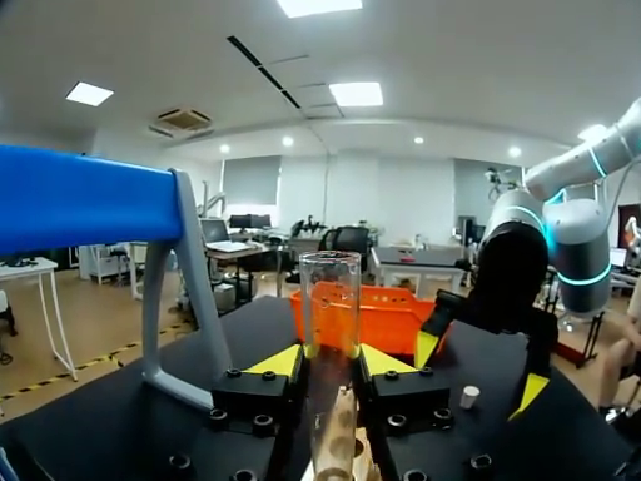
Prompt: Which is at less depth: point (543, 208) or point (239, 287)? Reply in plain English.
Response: Point (543, 208), it seems.

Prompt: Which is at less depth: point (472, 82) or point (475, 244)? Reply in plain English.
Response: Point (472, 82), it seems.

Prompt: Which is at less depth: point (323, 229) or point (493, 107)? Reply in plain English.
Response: Point (493, 107), it seems.

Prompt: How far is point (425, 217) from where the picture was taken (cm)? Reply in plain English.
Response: Around 495 cm.

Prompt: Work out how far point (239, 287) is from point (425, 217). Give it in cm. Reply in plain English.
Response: It's about 381 cm.

